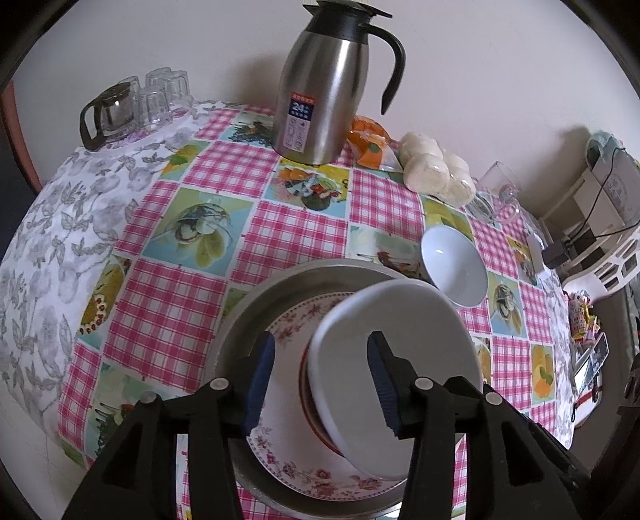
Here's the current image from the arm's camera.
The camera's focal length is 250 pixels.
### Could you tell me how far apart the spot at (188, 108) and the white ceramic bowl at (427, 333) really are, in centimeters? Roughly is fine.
57

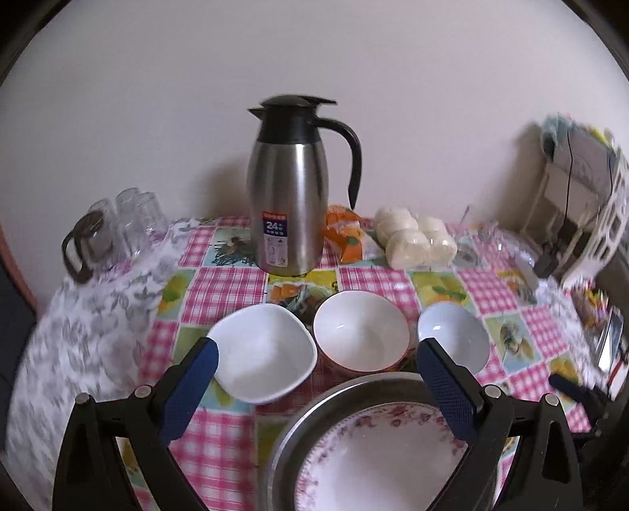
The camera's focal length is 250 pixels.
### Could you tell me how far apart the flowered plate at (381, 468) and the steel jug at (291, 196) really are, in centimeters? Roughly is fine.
34

